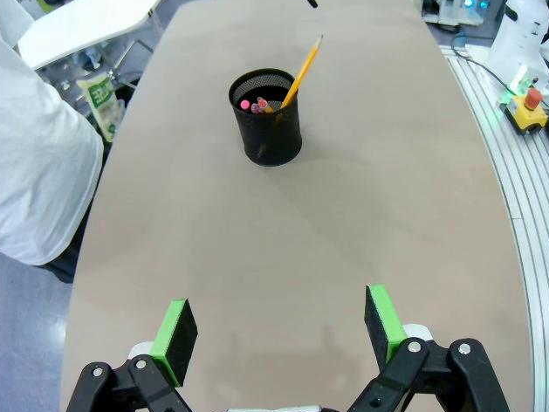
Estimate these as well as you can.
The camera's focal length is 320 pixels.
Is it the case that the spot at (456, 112) is closer to the camera than the spot at (99, 92)? Yes
What depth would a depth sensor at the camera report for the spot at (280, 225)? 38.3 cm
Distance of the spot at (335, 402) from the lens? 28.0 cm
